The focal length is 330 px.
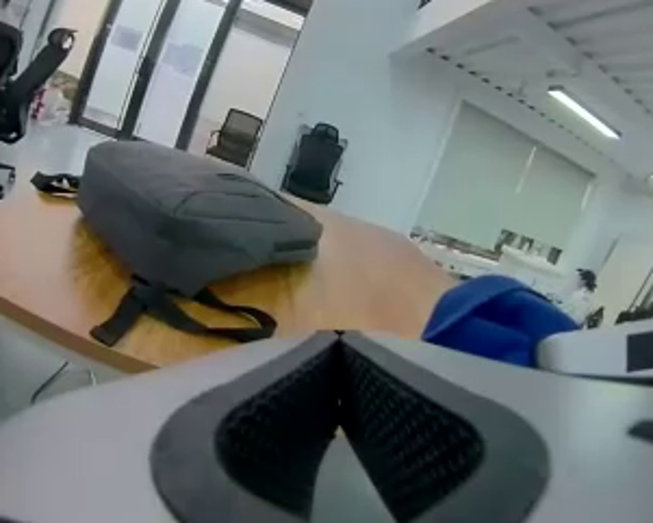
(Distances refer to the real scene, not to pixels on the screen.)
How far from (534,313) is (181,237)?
1.149 ft

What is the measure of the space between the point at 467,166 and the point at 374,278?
4.37 m

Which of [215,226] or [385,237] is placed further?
[385,237]

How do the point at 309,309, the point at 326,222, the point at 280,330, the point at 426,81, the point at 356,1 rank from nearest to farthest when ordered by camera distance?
the point at 280,330
the point at 309,309
the point at 326,222
the point at 356,1
the point at 426,81

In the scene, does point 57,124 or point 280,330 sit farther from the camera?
point 57,124

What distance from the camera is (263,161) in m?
3.87

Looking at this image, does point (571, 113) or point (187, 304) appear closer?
point (187, 304)

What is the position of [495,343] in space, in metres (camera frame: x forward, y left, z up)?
(0.182, -0.096, -0.051)

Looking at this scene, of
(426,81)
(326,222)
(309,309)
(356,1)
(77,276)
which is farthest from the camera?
(426,81)

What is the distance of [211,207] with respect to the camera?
400 mm

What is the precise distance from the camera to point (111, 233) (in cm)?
39.4

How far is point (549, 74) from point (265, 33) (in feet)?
11.58

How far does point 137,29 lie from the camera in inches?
125.75

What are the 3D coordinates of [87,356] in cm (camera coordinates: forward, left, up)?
(30.3, 24.0, -11.0)

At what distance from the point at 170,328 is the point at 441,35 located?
3.38 metres

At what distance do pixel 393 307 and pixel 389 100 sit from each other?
3853 mm

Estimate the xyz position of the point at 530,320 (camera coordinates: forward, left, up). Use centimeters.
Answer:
(18.2, -11.9, -4.0)

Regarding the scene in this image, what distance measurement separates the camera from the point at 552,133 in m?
4.36

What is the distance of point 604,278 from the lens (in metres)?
5.40

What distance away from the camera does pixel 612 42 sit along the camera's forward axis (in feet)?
5.50

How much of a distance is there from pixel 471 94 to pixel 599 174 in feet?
10.70

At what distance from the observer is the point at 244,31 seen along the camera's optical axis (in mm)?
3431

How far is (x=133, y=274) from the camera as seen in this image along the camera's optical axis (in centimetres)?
39.7
